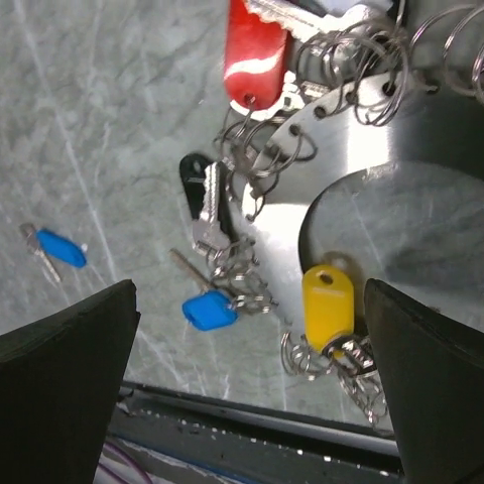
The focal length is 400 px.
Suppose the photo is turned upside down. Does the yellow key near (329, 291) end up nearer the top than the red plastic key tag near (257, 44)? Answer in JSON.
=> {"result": "yes"}
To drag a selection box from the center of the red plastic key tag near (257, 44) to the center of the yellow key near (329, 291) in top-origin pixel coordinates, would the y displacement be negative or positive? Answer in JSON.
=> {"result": "positive"}
